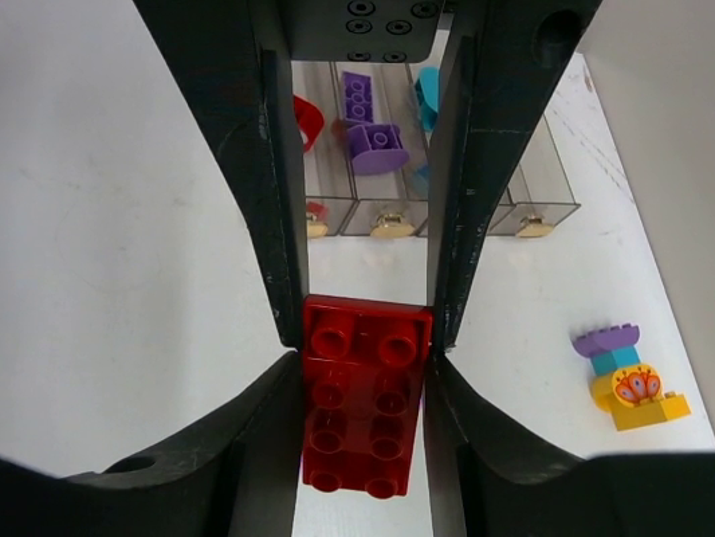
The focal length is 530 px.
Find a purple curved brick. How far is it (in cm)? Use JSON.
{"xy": [605, 340], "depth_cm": 52.4}
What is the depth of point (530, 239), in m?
0.583
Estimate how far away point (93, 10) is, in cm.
50.9
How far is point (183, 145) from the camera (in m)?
0.485
